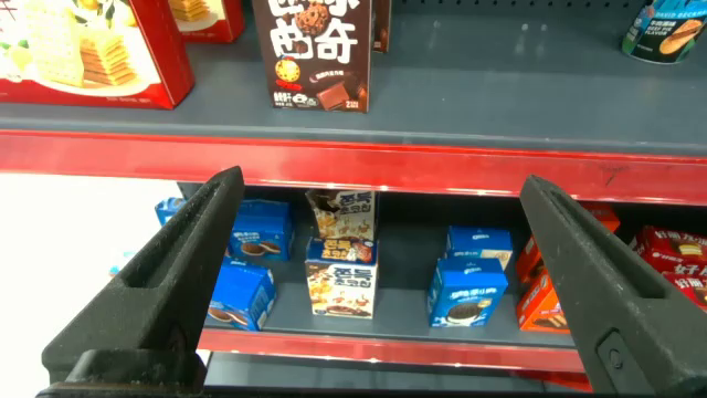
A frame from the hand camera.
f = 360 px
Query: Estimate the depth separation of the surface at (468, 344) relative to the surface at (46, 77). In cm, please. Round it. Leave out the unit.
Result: 26
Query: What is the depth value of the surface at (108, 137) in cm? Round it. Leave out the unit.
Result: 29
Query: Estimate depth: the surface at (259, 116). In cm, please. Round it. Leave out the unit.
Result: 30
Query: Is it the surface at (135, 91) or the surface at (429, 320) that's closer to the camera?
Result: surface at (135, 91)
